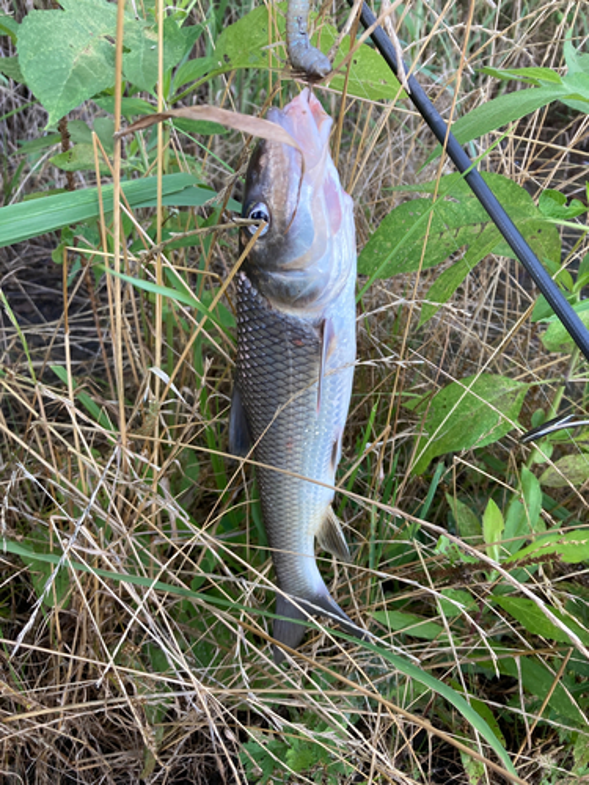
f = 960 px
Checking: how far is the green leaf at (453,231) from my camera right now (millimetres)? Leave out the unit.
483
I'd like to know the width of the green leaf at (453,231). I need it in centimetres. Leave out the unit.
5.2
